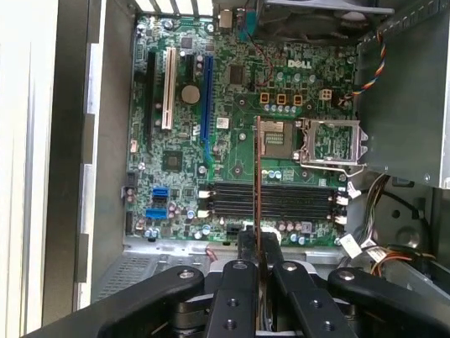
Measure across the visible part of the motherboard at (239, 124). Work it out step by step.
True span ~ 22.5 cm
Edge pixels: (230, 241), (247, 38)
Span in pixels = sqrt((247 - 230)**2 + (241 - 38)**2) = 204 px
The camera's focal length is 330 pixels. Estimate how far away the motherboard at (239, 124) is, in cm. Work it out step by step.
Depth = focal length * true span / span in pixels = 330 * 22.5 / 204 = 36.4 cm
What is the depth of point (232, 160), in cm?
36.7
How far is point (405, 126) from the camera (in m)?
0.278
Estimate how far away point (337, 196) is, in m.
0.359
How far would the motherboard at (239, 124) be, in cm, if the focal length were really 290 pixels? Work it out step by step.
Depth = focal length * true span / span in pixels = 290 * 22.5 / 204 = 32.0 cm
